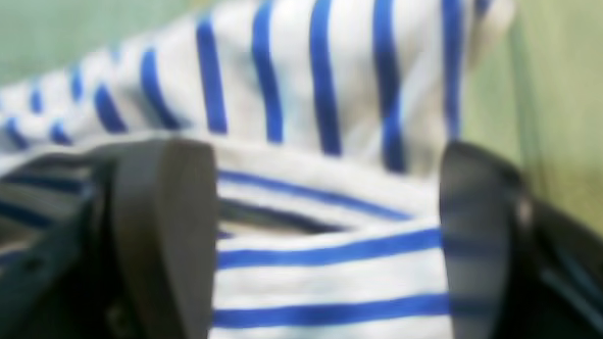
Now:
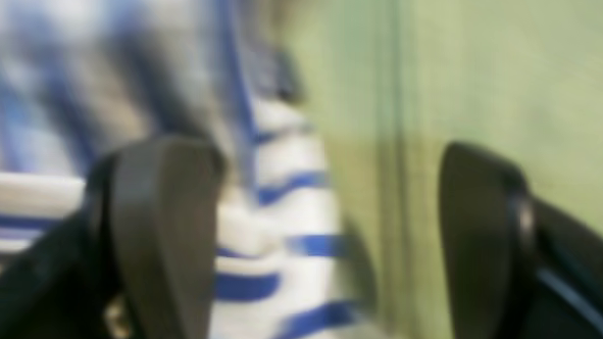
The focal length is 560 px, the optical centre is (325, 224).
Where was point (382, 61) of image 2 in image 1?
[518, 115]
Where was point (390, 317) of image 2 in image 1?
hidden
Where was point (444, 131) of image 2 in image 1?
[570, 163]
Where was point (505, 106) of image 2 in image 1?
out of view
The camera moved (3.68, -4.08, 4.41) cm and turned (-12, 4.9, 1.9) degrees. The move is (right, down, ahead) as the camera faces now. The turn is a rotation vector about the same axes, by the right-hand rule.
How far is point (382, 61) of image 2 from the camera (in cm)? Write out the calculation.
In image 1: (518, 115)
Lens distortion: small
With the camera's turn undone = (518, 115) rotated by (12, -4.9, -1.9) degrees = (471, -15)
Disparity in x = 471 − 382 = 89 px
Pixels from centre = 471 − 325 = 146 px
Depth = (focal length × move right − pixels from centre × move ahead) / disparity = (560 × 3.68 − 146 × 4.41) / 89 = (2060.8 − 643.86) / 89 = 1416.94 / 89 = 15.9 cm
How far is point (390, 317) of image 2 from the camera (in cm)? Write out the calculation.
In image 1: hidden, so can't triangulate
Depth by eye ≈ 14.5 cm
